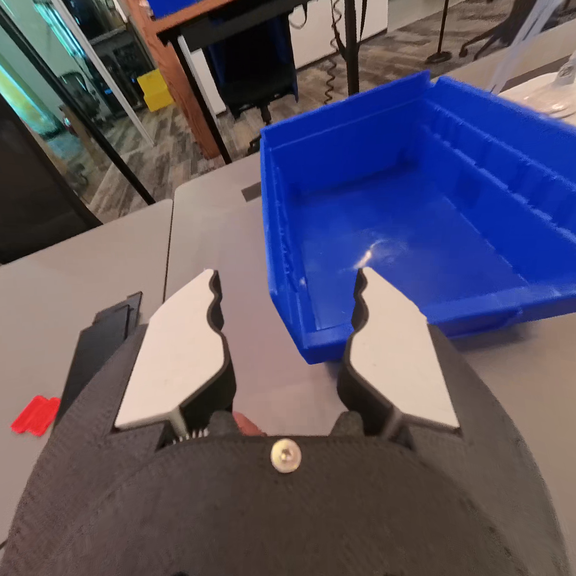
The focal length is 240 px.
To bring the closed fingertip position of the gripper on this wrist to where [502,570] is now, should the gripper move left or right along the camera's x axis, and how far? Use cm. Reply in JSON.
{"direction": "right", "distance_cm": 3.2}

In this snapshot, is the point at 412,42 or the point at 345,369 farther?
the point at 412,42

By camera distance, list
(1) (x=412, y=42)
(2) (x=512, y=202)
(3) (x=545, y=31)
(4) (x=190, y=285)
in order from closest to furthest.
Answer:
(4) (x=190, y=285) < (2) (x=512, y=202) < (3) (x=545, y=31) < (1) (x=412, y=42)

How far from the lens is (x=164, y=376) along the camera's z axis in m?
0.07

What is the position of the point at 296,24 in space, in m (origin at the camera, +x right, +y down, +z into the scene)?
(0.116, -3.469, 3.178)

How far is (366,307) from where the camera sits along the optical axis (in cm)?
9.5

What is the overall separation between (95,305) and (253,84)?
1.86 meters

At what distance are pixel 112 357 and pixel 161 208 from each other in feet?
1.72

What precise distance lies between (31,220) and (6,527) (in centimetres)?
80.6

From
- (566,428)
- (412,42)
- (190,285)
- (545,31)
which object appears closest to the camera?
(190,285)

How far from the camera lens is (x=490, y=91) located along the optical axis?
32.2 cm

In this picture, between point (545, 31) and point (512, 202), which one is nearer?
point (512, 202)

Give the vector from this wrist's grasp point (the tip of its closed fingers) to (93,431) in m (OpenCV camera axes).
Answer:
(-0.046, 0.044, -0.086)

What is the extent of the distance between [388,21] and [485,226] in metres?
5.38

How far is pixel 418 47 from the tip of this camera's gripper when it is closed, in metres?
4.24

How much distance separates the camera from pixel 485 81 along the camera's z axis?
1.459 ft

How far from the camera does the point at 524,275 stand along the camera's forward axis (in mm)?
207

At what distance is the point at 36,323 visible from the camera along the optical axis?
0.38 m

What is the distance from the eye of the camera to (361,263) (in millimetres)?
268

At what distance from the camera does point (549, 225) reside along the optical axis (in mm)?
178

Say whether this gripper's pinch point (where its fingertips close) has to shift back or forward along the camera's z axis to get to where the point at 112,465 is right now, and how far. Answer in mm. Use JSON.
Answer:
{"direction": "back", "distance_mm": 92}

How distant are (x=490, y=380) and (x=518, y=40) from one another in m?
0.38

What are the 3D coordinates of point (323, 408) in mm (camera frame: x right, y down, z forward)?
(29, 96, 192)

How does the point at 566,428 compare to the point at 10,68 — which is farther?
the point at 10,68

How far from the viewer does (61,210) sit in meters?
0.68

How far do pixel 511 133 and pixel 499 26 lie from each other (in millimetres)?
3268

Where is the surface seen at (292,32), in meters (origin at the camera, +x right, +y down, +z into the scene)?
(0.064, -3.488, 3.304)
